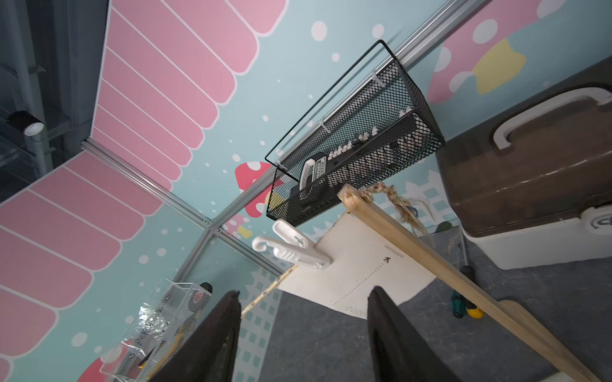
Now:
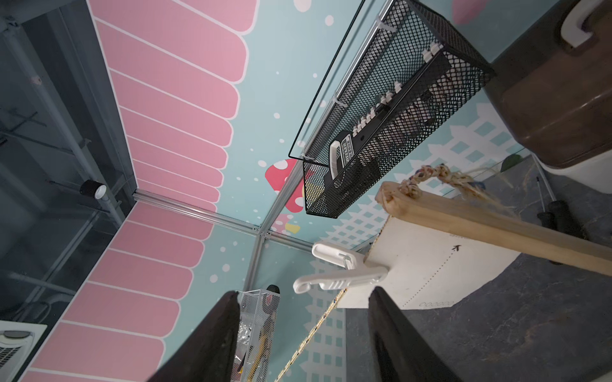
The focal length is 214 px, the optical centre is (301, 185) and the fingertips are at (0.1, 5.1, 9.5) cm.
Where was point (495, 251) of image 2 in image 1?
[414, 272]
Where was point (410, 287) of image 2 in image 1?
[343, 286]
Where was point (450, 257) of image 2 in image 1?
[381, 267]
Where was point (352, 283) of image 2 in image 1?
[300, 260]
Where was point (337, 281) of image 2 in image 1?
[289, 251]
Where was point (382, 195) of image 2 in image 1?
[343, 192]
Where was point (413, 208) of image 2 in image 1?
[364, 207]
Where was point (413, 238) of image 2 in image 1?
[357, 237]
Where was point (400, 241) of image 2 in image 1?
[347, 237]
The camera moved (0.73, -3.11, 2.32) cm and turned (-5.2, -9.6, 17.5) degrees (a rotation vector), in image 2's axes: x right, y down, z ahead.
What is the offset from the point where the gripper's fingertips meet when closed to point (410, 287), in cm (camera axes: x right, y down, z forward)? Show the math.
In image 1: (343, 286)
Lens distortion: small
With the camera's turn undone = (343, 286) rotated by (5.2, 9.6, -17.5) degrees = (406, 246)
Parallax in y = 246 - 287 = -41 px
Pixels from centre = 246 - 185 = 61 px
Depth = (focal length · move down - pixels from centre · move ahead) / parallax = (214 · (-3.11) - 61 · 2.32) / (-41) = (-665.54 - 141.52) / (-41) = -807.06 / (-41) = 19.7 cm
Right of the camera ≈ 10.1 cm
Down from the camera ≈ 8.9 cm
From the fingertips = (right, down, depth) - fingertips = (10.1, 8.9, 19.7) - (0.1, 5.1, 9.5) = (10.0, 3.8, 10.2) cm
Between the fingers? no
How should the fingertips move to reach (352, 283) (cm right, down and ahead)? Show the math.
In image 1: (300, 260)
Lens distortion: small
With the camera's turn undone = (300, 260) rotated by (5.2, 9.6, -17.5) degrees = (355, 232)
Parallax in y = 232 - 283 = -51 px
Pixels from centre = 232 - 185 = 47 px
Depth = (focal length · move down - pixels from centre · move ahead) / parallax = (214 · (-3.11) - 47 · 2.32) / (-51) = (-665.54 - 109.04) / (-51) = -774.58 / (-51) = 15.2 cm
Right of the camera ≈ 3.7 cm
Down from the camera ≈ 6.6 cm
From the fingertips = (right, down, depth) - fingertips = (3.7, 6.6, 15.2) - (0.1, 5.1, 9.5) = (3.6, 1.5, 5.7) cm
Between the fingers? no
